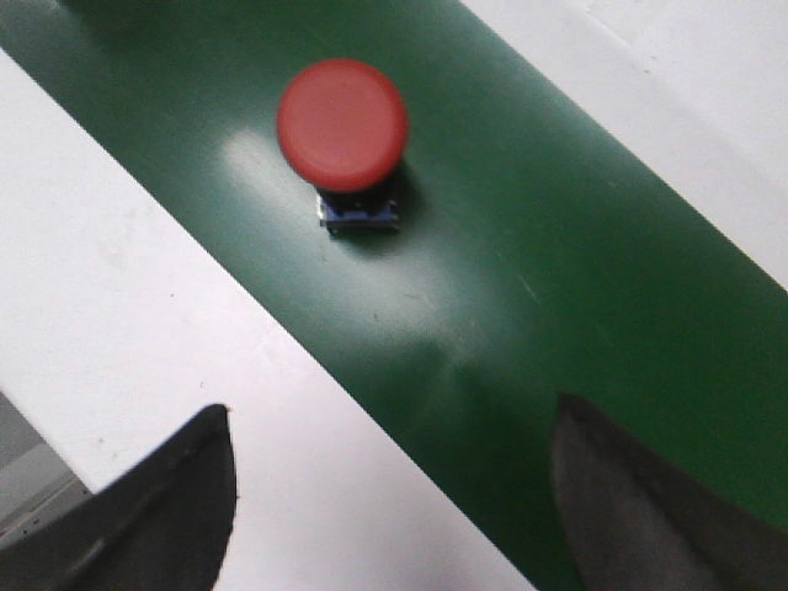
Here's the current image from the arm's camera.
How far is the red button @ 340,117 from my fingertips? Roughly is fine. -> About 0.10 metres
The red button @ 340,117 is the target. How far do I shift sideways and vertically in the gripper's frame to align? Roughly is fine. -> Left 0.02 metres, then up 0.05 metres
